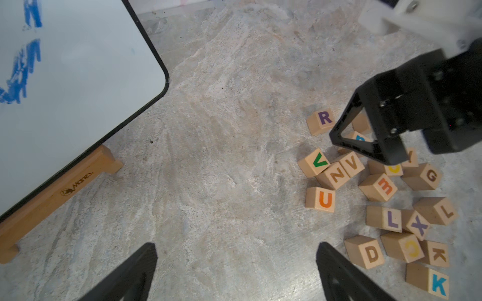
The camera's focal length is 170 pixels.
In the left-right direction, the wooden stand @ column 99, row 162 is displaced from the claw by 6.5 in to the left.
The estimated depth of the wooden stand @ column 99, row 162 from the camera is 8.0 in.
